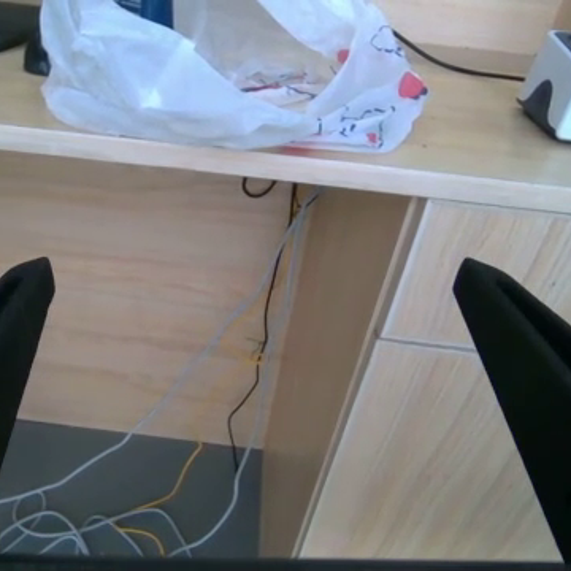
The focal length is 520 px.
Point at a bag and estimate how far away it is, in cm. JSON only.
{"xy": [272, 72], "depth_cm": 49.6}
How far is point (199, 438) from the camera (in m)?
1.277
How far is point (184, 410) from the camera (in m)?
1.214
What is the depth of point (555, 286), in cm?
39.0
